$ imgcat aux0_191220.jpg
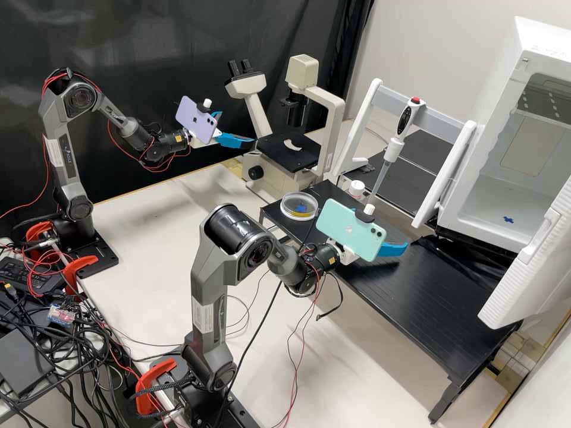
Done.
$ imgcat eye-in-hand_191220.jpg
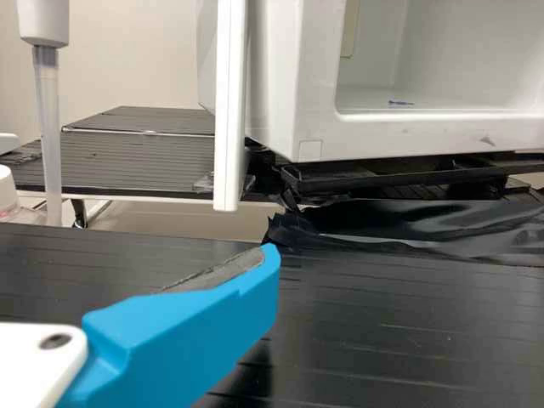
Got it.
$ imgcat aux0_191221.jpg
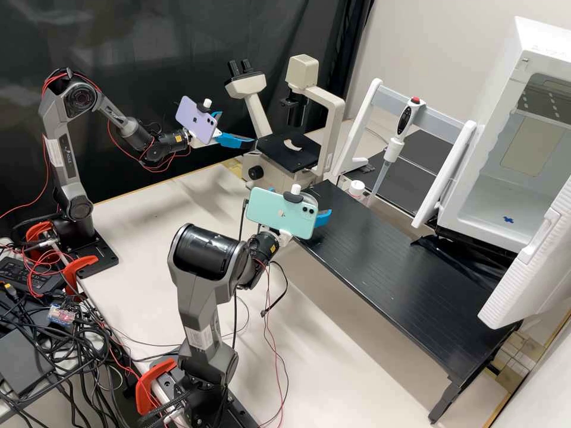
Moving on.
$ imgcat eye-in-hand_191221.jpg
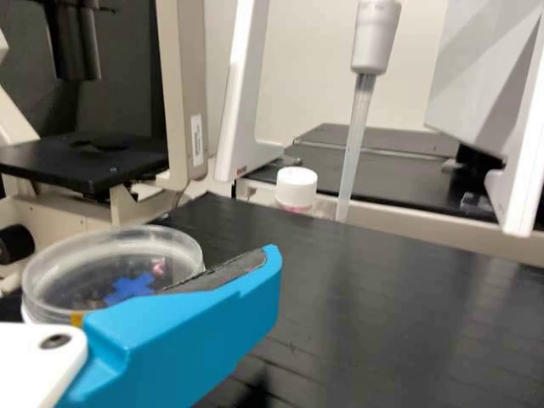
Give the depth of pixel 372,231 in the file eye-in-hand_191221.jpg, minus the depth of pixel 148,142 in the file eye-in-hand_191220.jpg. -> -0.202 metres
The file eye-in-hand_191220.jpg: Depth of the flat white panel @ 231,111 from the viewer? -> 0.277 metres
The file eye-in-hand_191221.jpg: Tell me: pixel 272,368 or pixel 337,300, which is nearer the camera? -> Pixel 272,368
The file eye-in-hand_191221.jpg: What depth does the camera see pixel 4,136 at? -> 0.469 metres
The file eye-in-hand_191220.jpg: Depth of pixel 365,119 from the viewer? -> 0.291 metres
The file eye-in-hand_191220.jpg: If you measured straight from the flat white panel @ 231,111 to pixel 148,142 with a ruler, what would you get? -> 0.296 metres
